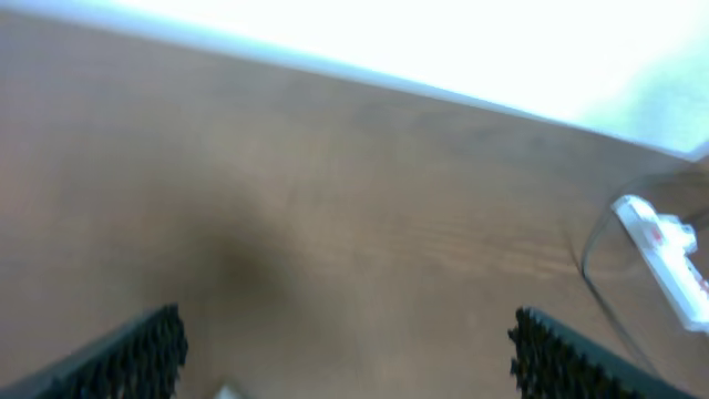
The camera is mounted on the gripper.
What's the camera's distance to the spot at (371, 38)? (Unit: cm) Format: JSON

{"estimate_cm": 53.8}

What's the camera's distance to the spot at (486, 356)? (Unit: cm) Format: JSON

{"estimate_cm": 35.7}

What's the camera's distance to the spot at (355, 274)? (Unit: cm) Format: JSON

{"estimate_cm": 36.2}

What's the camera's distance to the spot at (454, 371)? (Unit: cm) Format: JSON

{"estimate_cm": 33.6}

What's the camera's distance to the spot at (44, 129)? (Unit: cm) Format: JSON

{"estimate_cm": 34.3}

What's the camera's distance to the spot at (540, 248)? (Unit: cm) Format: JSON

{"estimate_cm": 48.5}

